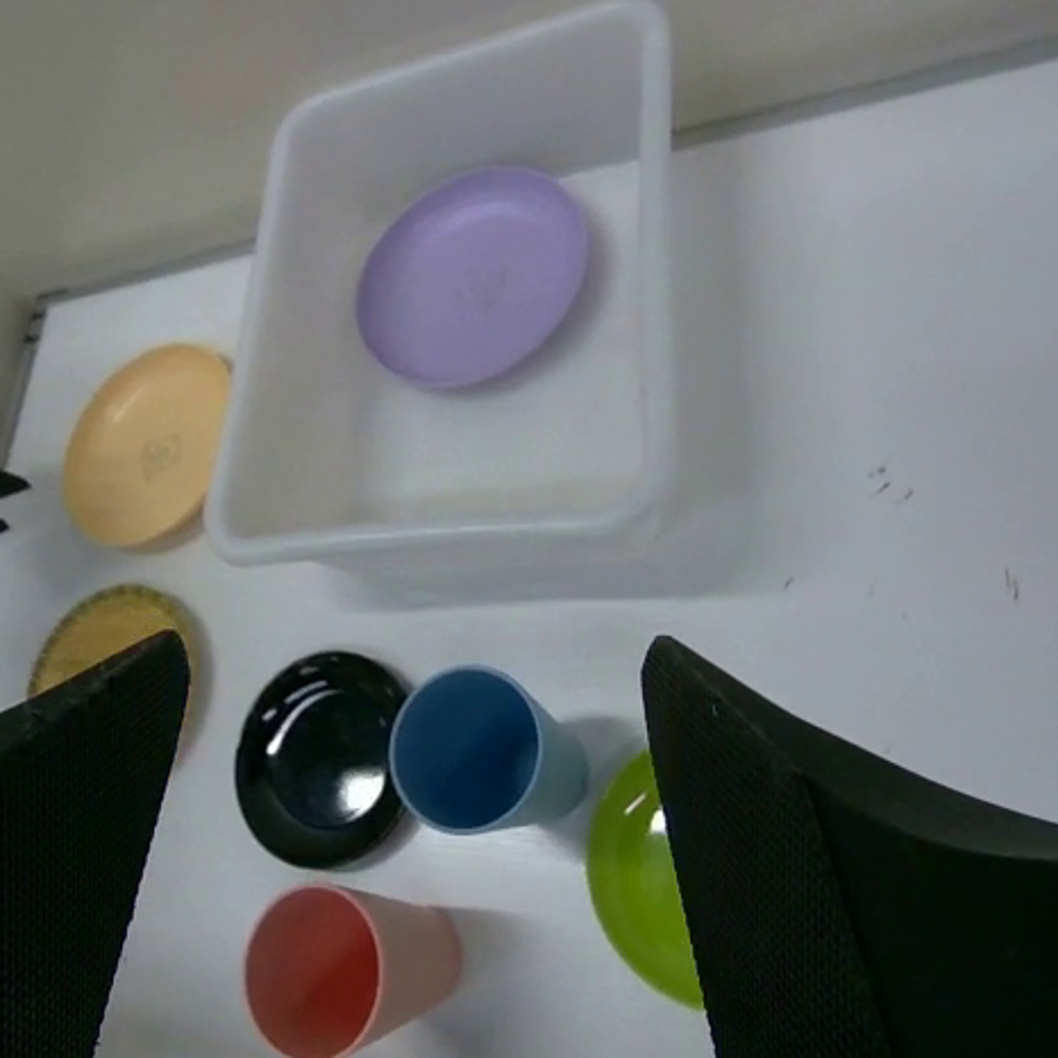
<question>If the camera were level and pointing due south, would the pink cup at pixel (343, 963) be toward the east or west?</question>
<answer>East.</answer>
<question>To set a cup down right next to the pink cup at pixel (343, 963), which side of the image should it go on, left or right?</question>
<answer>Left.</answer>
